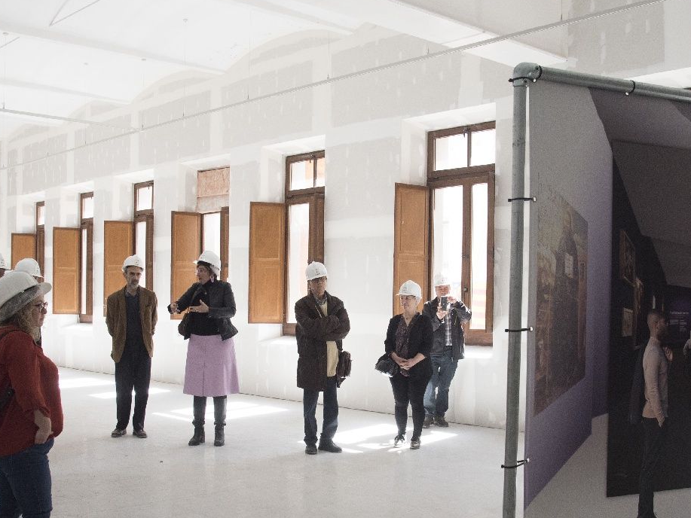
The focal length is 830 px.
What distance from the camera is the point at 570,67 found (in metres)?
7.48

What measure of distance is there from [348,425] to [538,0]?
4.27 metres

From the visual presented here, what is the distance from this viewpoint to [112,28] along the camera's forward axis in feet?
31.8

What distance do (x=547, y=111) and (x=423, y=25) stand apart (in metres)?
4.77

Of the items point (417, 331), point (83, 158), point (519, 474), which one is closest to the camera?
point (519, 474)

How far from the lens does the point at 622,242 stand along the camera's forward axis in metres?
2.68

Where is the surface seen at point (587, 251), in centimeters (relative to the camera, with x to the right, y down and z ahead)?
(76, -2, 261)

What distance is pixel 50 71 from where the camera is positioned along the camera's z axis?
11708 mm

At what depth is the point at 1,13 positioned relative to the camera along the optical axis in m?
9.13

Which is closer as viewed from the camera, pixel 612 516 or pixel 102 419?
pixel 612 516

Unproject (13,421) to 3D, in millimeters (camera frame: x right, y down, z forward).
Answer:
(-1235, 606, 3067)

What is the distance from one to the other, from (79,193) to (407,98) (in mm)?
7748

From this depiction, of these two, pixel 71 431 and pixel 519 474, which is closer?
pixel 519 474

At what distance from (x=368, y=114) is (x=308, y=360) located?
3.67 metres

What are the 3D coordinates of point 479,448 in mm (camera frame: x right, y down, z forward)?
(1105, 1563, 6751)

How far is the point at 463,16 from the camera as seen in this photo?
697 centimetres

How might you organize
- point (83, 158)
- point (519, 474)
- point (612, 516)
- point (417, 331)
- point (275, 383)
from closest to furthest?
point (612, 516)
point (519, 474)
point (417, 331)
point (275, 383)
point (83, 158)

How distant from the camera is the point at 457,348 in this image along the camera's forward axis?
25.3 ft

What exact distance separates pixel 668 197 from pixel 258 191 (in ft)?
26.5

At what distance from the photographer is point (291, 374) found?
9.82m

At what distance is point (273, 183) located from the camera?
10.5 metres

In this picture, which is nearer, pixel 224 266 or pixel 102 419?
pixel 102 419

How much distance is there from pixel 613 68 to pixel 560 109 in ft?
16.4
